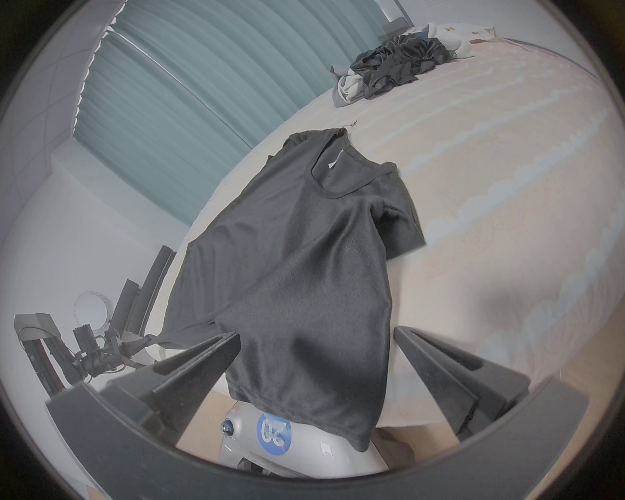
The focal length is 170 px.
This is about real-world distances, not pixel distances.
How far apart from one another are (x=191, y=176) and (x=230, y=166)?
1.866 feet

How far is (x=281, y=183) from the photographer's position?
0.291 metres

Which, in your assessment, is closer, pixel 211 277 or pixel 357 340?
pixel 357 340

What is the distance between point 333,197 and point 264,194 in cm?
19.1

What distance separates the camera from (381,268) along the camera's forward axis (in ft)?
0.324

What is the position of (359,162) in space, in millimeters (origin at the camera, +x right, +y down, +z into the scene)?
(55, -101, 180)

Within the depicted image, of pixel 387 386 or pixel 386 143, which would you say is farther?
pixel 386 143

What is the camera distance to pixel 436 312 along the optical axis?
0.241ft

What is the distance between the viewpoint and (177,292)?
1.244 ft

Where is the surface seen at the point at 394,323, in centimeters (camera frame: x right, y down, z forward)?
(4.6, 4.1, 8.5)

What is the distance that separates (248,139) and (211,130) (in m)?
0.404

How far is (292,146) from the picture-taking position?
0.355m

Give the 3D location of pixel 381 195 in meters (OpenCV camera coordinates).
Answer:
(0.059, -0.047, 0.135)

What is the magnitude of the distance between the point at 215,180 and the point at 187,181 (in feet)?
1.302

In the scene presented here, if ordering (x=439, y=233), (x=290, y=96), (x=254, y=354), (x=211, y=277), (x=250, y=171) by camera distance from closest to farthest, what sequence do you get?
1. (x=439, y=233)
2. (x=254, y=354)
3. (x=211, y=277)
4. (x=250, y=171)
5. (x=290, y=96)

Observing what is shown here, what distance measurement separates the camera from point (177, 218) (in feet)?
7.067

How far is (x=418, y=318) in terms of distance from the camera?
0.256 ft

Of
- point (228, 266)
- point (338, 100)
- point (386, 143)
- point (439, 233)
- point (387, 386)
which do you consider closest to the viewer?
point (387, 386)

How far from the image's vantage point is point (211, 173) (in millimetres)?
1681

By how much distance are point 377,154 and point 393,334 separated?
0.603ft

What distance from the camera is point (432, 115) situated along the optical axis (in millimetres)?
149

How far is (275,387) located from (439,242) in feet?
0.498

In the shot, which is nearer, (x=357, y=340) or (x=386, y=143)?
(x=357, y=340)
